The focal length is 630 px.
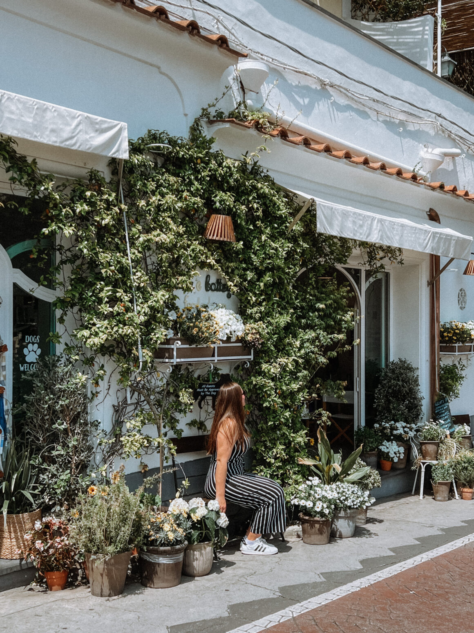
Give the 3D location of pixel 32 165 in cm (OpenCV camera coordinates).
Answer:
(-163, -120, 506)

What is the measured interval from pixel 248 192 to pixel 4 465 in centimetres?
365

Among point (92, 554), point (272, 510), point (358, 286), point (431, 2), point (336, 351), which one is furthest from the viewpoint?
point (431, 2)

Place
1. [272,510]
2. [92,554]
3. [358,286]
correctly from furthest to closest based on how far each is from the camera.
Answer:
[358,286] > [272,510] > [92,554]

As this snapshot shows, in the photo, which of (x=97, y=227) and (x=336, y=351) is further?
(x=336, y=351)

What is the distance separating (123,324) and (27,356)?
0.90 metres

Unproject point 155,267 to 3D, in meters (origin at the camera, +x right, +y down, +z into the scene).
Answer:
(-0.78, -0.46, 6.01)

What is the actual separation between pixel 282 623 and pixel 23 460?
2.36 meters

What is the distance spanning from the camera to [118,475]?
17.5 feet

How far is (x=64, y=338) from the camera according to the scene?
5699 millimetres

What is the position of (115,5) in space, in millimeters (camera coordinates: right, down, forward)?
(-1052, -2679, 5477)

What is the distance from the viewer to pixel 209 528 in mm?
5371

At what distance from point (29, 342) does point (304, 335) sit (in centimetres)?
302

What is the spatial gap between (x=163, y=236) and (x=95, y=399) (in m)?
1.58

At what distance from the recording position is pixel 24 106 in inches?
179

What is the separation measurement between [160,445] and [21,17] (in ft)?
12.6

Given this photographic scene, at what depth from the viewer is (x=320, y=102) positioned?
8.76 meters

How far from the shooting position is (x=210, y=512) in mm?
5453

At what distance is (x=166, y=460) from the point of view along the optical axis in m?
6.01

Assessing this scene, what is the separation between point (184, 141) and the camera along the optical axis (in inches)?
249

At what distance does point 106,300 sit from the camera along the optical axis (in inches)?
215

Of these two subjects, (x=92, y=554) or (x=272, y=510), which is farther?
(x=272, y=510)
